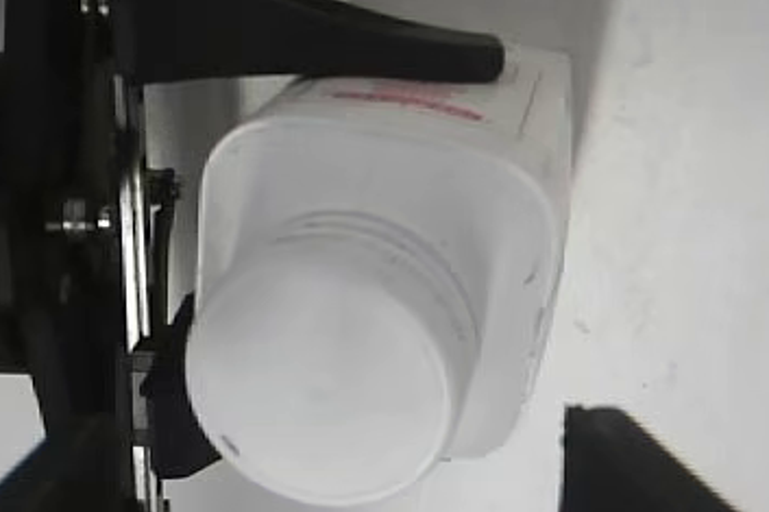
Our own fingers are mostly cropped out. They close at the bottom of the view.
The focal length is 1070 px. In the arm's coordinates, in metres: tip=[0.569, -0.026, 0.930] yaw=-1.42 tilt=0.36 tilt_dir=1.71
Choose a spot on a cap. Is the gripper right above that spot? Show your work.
Cap: pixel (321, 380)
Spot straight below the gripper: (416, 363)
Offset right in the image ≈ -0.014 m
Offset up in the image ≈ -0.004 m
Image right, in the arm's axes = (cos(yaw), sin(yaw)) = (cos(-1.42), sin(-1.42)) = (0.150, -0.989)
Image up, in the arm's axes = (-sin(yaw), cos(yaw)) = (0.989, 0.150)
Move = offset right × image right + offset up × image up = -0.014 × (0.150, -0.989) + (-0.004) × (0.989, 0.150) = (-0.006, 0.013) m
Target = tip + move = (0.569, -0.026) + (-0.006, 0.013) = (0.563, -0.013) m
Length of the move = √((-0.006)² + 0.013²) = 0.014 m
Lined up (within 0.02 m)? 0.014 < 0.02, so yes
